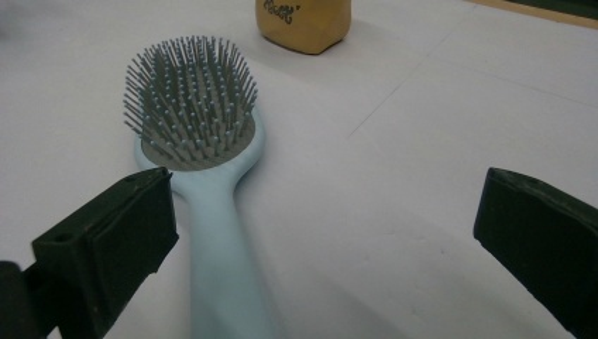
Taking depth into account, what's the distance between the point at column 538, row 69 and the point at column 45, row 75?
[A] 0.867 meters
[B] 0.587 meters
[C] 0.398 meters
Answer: C
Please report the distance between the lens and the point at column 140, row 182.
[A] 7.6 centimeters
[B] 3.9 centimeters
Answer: A
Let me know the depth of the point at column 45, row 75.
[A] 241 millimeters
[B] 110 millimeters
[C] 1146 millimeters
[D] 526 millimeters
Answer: A
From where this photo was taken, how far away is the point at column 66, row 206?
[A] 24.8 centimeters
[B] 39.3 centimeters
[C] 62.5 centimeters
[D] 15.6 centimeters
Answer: D
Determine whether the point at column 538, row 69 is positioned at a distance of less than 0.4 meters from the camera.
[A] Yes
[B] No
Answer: A
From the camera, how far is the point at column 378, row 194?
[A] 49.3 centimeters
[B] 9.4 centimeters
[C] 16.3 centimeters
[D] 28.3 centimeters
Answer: C
